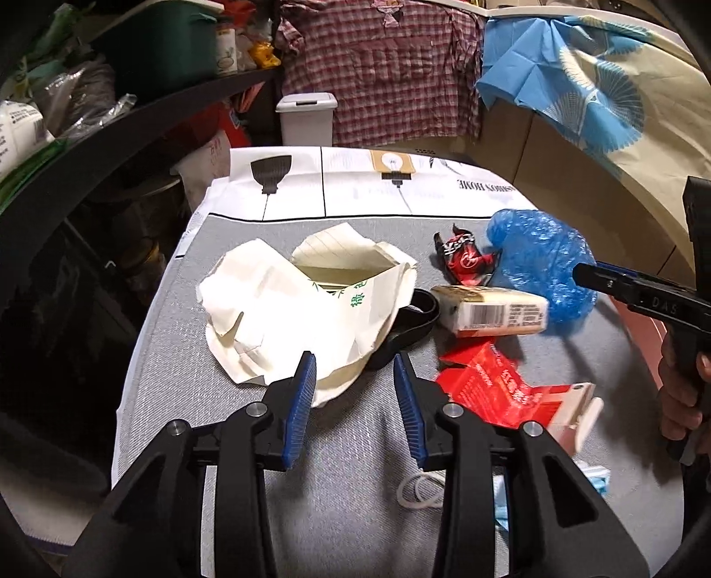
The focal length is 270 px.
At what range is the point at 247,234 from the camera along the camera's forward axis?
25.1 cm

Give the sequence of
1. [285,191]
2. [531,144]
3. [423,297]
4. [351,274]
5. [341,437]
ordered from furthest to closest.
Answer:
1. [531,144]
2. [285,191]
3. [351,274]
4. [423,297]
5. [341,437]

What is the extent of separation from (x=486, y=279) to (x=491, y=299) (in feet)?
0.265

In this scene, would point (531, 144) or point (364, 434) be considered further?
point (531, 144)

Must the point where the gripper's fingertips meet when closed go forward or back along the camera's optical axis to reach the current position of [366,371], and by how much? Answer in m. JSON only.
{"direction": "forward", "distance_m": 0.040}

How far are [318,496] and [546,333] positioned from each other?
0.214m

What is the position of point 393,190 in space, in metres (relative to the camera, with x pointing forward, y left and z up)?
(0.327, -0.047, 0.124)

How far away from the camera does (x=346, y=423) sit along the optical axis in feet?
0.479

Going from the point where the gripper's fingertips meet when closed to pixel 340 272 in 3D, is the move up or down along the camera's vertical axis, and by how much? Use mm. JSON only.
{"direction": "up", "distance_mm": 48}

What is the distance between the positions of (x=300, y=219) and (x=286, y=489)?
245 millimetres

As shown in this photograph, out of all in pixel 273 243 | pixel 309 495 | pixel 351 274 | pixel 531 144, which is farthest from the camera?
pixel 531 144

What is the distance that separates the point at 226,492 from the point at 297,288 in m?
0.147

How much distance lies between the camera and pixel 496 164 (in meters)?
0.872

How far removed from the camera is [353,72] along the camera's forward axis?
0.787m

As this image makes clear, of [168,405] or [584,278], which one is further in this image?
[584,278]

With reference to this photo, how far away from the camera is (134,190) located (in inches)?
12.50

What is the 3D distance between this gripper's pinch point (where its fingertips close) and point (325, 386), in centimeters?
2.0

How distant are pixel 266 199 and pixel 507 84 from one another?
793 millimetres

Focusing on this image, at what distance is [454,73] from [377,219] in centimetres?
97.7

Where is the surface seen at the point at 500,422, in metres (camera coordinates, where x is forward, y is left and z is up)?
(0.138, -0.090, -0.082)

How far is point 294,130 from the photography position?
2.477 ft

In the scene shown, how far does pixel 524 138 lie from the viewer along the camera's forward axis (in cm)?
67.4

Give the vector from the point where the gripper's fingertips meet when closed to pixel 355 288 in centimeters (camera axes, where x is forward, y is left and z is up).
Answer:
(4.6, 0.0, 3.6)

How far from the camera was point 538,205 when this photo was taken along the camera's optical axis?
26.98 inches

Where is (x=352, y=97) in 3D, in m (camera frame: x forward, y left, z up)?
(0.860, 0.014, 0.736)

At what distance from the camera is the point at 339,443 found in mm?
138
